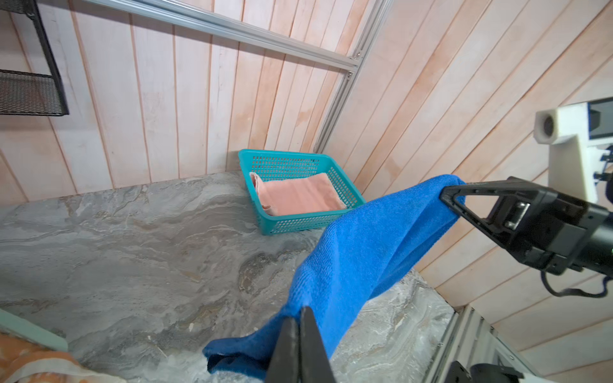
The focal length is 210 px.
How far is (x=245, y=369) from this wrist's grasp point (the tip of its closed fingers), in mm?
36

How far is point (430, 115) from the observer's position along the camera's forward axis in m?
0.643

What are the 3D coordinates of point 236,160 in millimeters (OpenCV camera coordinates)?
(-214, -114, 718)

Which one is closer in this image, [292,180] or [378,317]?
[378,317]

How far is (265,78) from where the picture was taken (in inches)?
23.77

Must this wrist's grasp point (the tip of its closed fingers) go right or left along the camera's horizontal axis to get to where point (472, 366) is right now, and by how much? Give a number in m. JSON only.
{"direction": "right", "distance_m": 0.328}

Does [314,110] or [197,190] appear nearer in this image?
[197,190]

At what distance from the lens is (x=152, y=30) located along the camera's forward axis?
15.77 inches

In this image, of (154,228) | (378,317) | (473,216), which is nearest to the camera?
(473,216)

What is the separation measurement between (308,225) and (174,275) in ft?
1.120

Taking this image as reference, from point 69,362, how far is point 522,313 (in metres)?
0.947

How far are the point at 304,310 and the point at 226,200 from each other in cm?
56.7

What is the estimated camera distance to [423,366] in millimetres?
484

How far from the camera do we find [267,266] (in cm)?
52.0

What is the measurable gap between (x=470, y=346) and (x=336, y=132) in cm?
76.0

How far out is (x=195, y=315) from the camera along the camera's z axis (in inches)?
15.70

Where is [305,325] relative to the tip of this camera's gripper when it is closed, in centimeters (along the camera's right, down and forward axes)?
(0.3, -0.6, -1.4)

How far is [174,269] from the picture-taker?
17.38 inches

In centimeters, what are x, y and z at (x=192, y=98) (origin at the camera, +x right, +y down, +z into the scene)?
(-26.0, -22.3, 51.8)

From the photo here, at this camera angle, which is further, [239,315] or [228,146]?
[228,146]

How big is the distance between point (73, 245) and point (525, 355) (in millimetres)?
1130

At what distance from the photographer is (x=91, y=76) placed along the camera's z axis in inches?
15.26

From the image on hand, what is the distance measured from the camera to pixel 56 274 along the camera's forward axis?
371 mm

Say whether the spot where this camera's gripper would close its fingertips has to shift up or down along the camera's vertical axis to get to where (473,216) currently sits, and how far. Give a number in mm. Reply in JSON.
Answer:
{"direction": "up", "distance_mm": 31}

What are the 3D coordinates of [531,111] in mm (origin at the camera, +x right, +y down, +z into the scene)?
(542, -187, 502)

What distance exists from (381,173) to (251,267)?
557 mm

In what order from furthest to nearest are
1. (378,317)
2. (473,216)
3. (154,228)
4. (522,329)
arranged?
(522,329) → (378,317) → (154,228) → (473,216)
